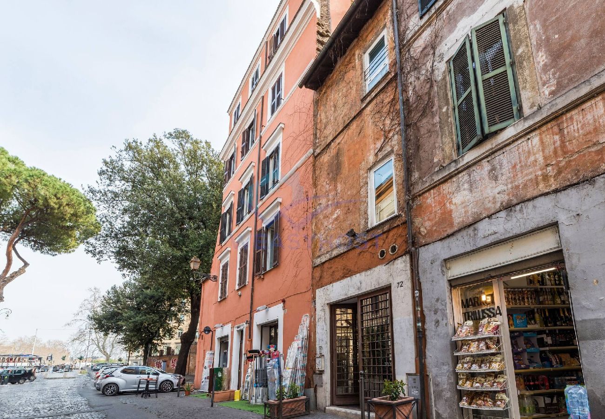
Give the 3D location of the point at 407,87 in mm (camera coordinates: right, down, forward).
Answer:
(2053, -2381, 8328)

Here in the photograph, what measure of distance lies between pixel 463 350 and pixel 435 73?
15.4 feet

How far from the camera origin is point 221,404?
41.3ft

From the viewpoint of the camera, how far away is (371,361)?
27.3 ft

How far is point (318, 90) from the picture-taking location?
497 inches

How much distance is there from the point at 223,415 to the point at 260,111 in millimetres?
12313

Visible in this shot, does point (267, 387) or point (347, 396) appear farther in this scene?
point (267, 387)

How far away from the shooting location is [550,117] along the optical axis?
518 cm

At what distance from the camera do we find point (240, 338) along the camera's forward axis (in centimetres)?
1630

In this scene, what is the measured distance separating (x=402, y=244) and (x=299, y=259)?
15.4ft

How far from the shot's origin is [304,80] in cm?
1252

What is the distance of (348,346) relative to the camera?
31.3ft

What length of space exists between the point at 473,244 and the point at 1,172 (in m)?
26.8

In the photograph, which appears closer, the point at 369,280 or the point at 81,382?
the point at 369,280

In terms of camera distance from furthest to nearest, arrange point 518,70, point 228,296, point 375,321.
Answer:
point 228,296 → point 375,321 → point 518,70

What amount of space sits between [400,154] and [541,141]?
314cm

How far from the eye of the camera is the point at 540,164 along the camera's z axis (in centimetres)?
523

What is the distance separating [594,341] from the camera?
170 inches

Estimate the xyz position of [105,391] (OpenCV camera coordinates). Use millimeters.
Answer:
(-8985, 8305, 19453)

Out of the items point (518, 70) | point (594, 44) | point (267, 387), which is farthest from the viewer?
point (267, 387)

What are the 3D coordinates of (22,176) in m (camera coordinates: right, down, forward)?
(-16.56, -1.97, 25.19)

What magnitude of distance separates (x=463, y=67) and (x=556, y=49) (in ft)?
5.49

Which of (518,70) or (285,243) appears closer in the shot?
(518,70)
